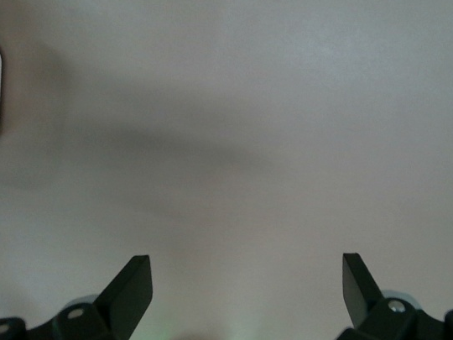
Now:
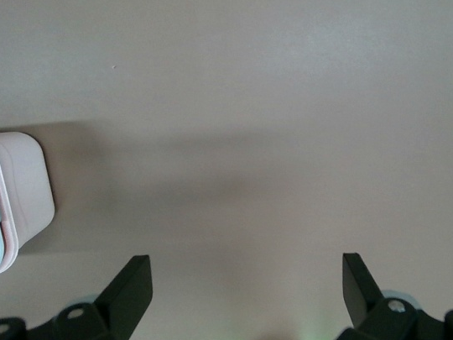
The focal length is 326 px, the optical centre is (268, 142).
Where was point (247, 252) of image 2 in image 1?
[202, 244]
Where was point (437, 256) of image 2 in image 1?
hidden
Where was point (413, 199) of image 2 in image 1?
[392, 242]
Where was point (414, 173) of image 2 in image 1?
[403, 217]
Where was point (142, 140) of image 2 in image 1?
[125, 88]
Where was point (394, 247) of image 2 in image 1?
hidden
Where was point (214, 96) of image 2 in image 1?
[223, 67]
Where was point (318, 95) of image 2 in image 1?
[335, 104]
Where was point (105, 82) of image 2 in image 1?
[102, 8]
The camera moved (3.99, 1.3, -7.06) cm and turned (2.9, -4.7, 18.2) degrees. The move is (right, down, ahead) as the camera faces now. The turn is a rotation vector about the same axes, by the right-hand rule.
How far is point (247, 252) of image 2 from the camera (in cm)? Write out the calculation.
Same point in image 1: (202, 244)
Lens distortion: small
Without the rotation = (202, 244) rotated by (-2.9, 4.7, -18.2) degrees = (266, 273)
Shift in y = 273 − 252 = 21 px
Pixels from centre = 273 − 142 = 131 px
Depth = (focal length × move down − pixels from centre × move ahead) ÷ shift = (326 × 1.3 − 131 × (-7.06)) ÷ 21 = (423.8 − (-924.86)) ÷ 21 = 1348.66 ÷ 21 = 64.2 cm
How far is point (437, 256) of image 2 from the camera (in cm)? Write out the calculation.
Same point in image 1: hidden, so can't triangulate
Depth by eye ≈ 63.6 cm
